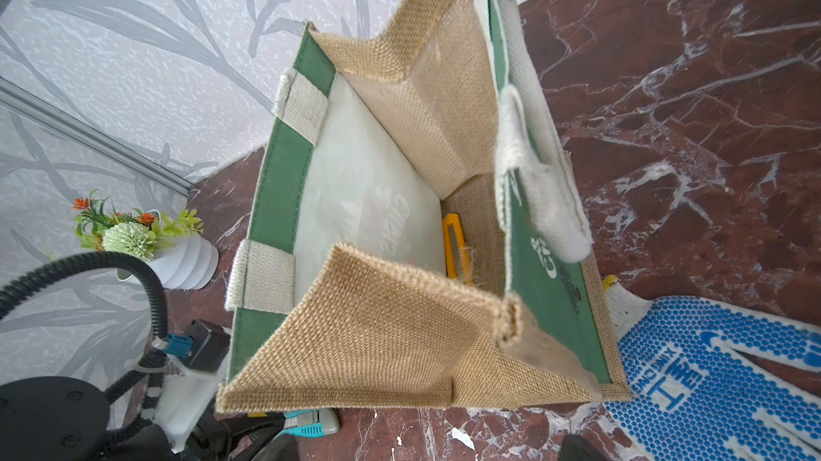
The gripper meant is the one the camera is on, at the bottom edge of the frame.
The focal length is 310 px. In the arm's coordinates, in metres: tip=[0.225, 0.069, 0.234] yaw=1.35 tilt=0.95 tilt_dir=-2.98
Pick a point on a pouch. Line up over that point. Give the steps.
Pouch: pixel (377, 338)
Where the gripper would land: (540, 421)
Offset right in the image ≈ -0.055 m
Offset up in the image ≈ 0.045 m
Image right, in the arm's axes = (cos(yaw), sin(yaw)) = (cos(1.35), sin(1.35)) = (0.219, 0.976)
Image up, in the arm's axes = (-sin(yaw), cos(yaw)) = (-0.976, 0.219)
Move = offset right × image right + offset up × image up = -0.055 × (0.219, 0.976) + 0.045 × (-0.976, 0.219) = (-0.056, -0.044) m
Goal = tip + move = (0.225, 0.069) + (-0.056, -0.044) = (0.169, 0.025) m
Length of the move = √((-0.056)² + (-0.044)²) = 0.071 m
Lined up to begin with (within 0.02 m)? 0.071 ≥ 0.02, so no
